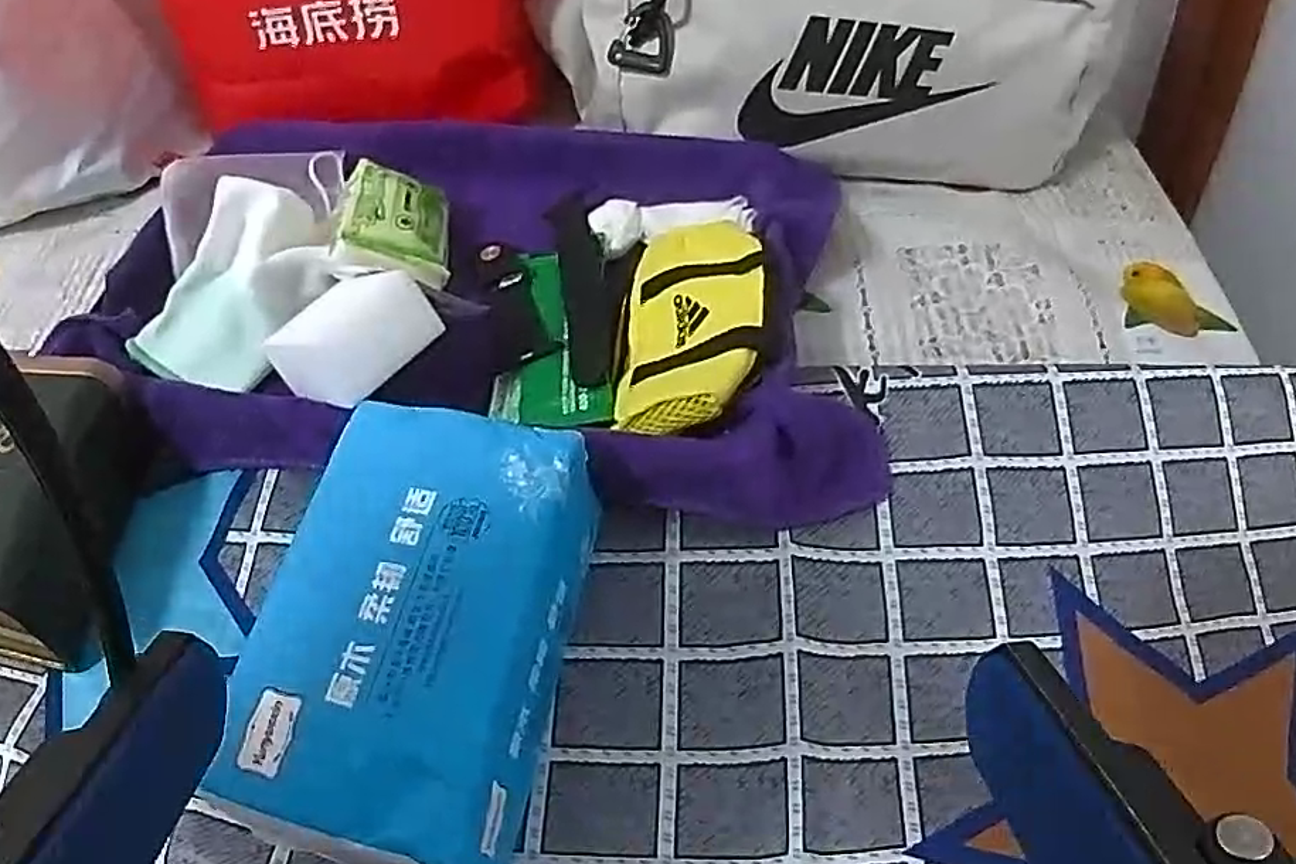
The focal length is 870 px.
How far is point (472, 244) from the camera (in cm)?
44.3
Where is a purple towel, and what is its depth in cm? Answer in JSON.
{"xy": [724, 465], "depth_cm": 31.2}
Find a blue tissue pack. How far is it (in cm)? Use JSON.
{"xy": [412, 635], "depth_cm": 24.5}
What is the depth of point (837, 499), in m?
0.33
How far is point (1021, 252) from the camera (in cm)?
42.8
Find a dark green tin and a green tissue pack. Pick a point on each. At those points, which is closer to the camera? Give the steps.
Dark green tin: at (9, 521), depth: about 27.5 cm
Green tissue pack: at (394, 213), depth: about 39.7 cm
Compare the depths: 27.5 < 39.7
Answer: dark green tin
